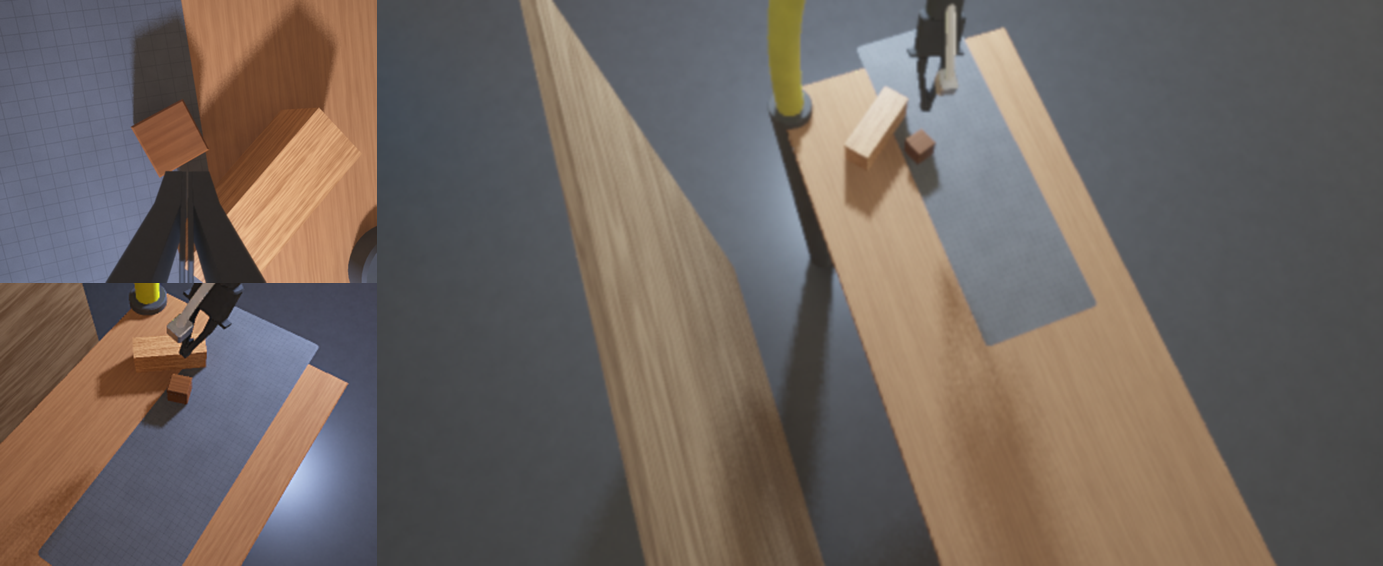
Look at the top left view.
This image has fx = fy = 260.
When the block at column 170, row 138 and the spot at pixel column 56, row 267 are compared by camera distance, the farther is the spot at pixel column 56, row 267.
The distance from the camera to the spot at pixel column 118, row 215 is 22.5 cm.
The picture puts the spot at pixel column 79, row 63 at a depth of 20.9 cm.
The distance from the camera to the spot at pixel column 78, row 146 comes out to 21.5 cm.
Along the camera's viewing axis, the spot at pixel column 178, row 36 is 22.0 cm out.
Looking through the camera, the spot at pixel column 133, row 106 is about 21.9 cm away.
